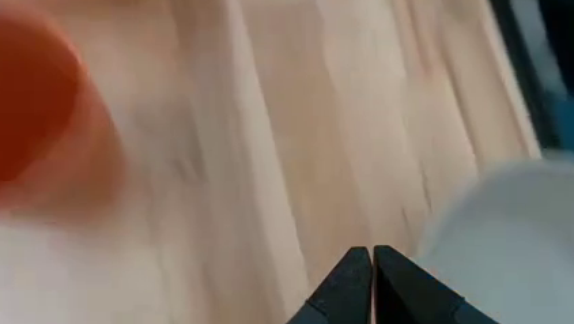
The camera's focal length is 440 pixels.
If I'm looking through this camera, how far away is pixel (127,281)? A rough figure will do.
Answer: Approx. 25 cm.
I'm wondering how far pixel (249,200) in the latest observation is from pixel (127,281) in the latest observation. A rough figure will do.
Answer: Approx. 8 cm.
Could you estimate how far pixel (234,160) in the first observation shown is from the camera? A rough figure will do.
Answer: Approx. 27 cm.
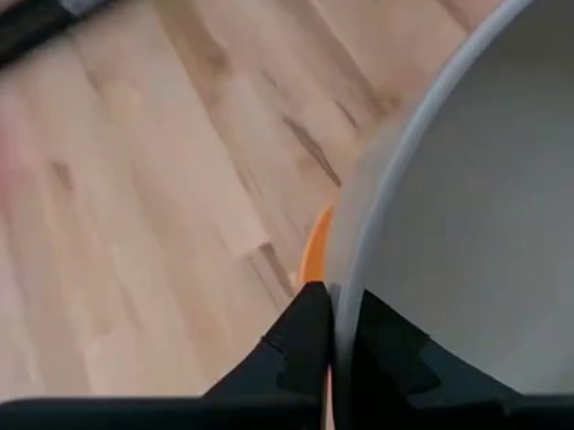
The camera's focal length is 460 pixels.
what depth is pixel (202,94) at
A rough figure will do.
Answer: Approx. 42 cm.
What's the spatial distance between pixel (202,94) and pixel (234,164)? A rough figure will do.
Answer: Approx. 8 cm.
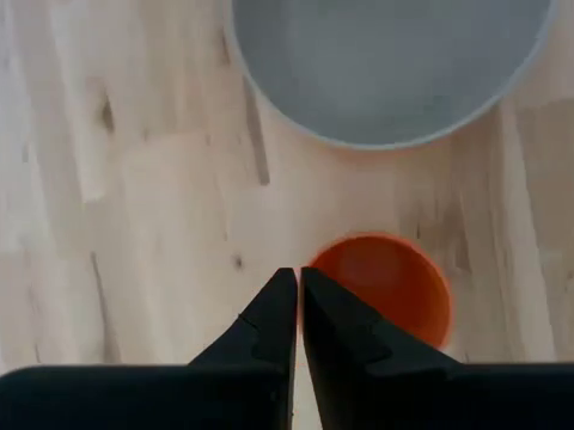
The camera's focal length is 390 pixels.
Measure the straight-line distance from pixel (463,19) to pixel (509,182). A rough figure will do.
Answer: Approx. 12 cm.
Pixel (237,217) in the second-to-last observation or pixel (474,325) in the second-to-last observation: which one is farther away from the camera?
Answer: Pixel (237,217) in the second-to-last observation.
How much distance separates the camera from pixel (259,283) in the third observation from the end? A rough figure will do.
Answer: Approx. 25 cm.
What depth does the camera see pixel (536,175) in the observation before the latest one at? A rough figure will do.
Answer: Approx. 13 cm.
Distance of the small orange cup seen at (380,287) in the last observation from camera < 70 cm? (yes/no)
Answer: Yes.
